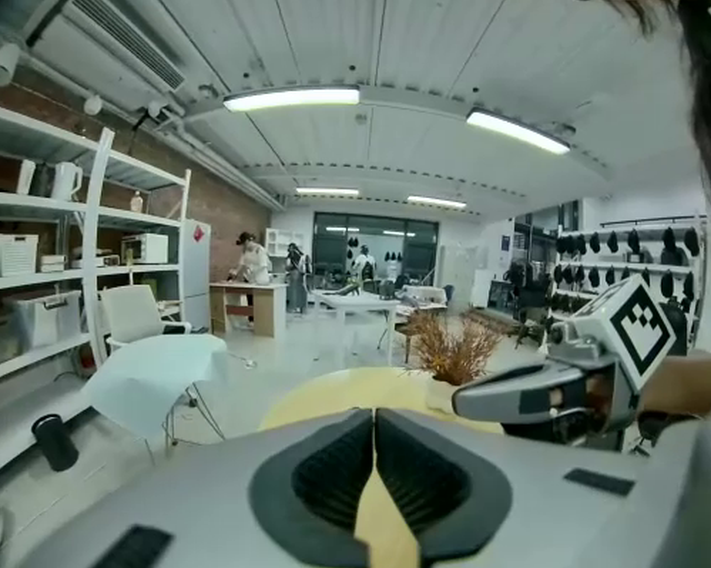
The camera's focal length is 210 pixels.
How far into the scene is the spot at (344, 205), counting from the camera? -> 14.9 feet
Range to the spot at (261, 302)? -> 9.6 feet
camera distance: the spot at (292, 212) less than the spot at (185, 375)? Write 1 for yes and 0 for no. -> 0
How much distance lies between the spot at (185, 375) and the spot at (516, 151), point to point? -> 12.8 feet
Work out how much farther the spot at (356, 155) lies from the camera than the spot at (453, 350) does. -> 9.3 feet
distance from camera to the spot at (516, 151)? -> 7.5 feet
